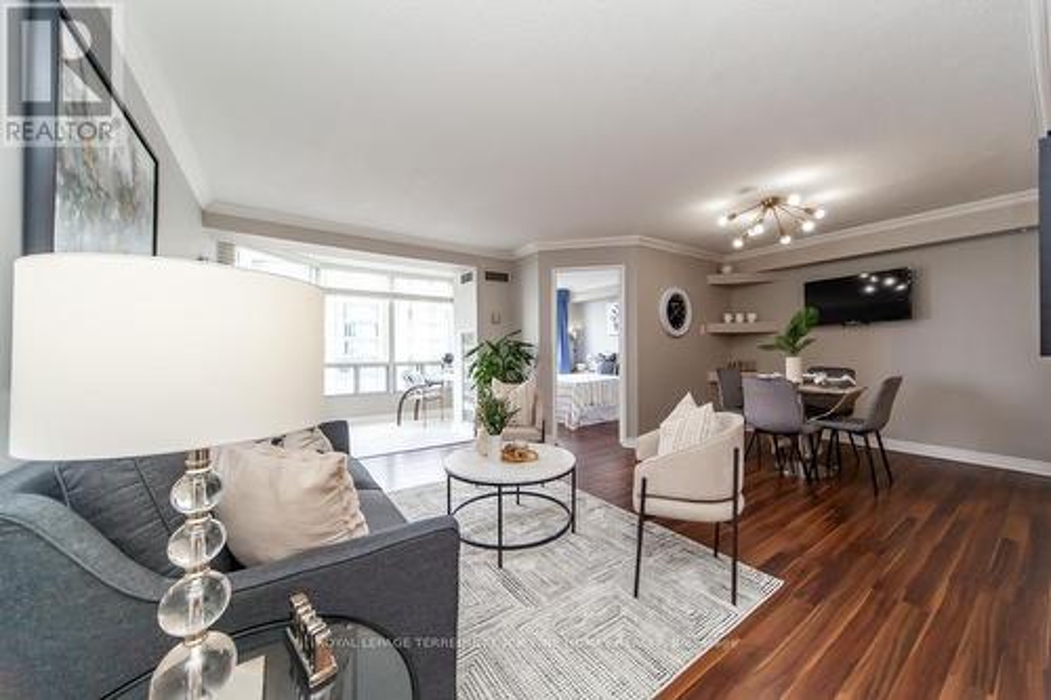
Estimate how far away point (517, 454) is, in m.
2.47
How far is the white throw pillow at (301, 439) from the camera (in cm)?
190.6
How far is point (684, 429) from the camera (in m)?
2.16
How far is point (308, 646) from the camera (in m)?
0.78
